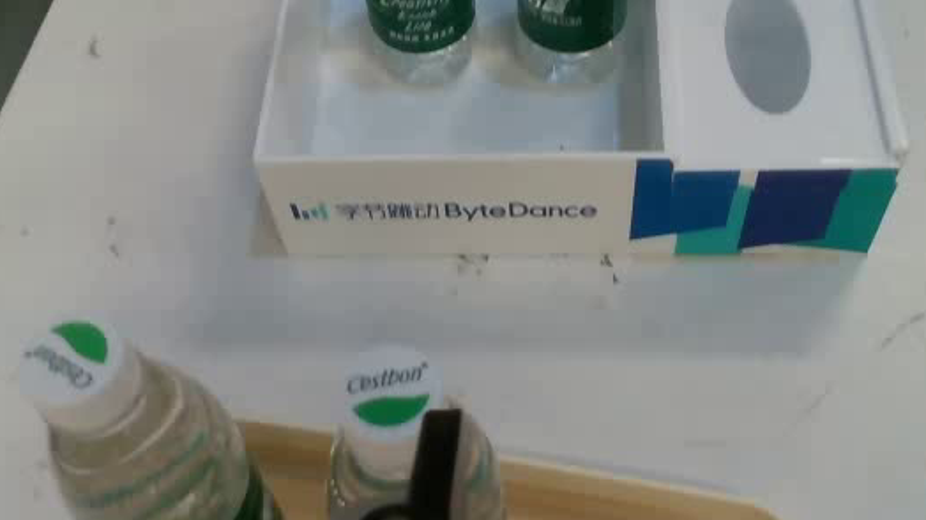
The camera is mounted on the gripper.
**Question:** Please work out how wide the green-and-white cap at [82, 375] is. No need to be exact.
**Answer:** 0.03 m

